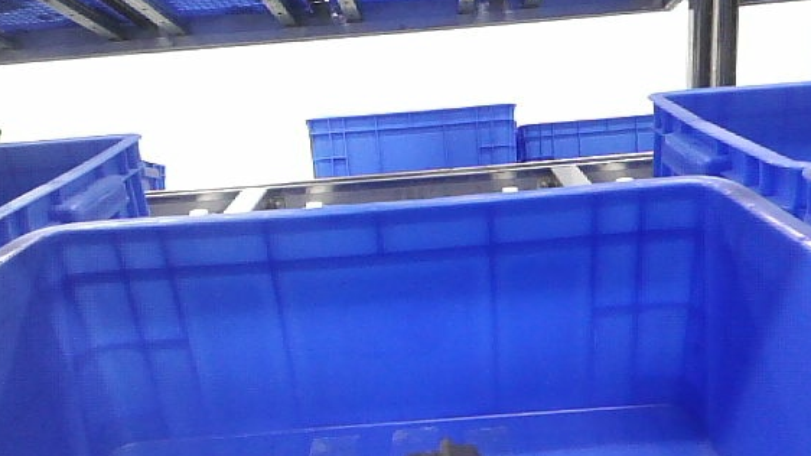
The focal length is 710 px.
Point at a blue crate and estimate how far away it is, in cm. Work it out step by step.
Location: (465, 137)
Edge pixels: (312, 149), (515, 132)
Size in pixels = √((515 − 312)² + (149 − 132)²) = 204 px
Real size ≈ 42.3 cm
Depth = focal length × real size / size in pixels = 710 × 42.3 / 204 = 147.2 cm
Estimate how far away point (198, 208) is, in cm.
110.5
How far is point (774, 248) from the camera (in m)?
0.358
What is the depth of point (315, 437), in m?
0.492
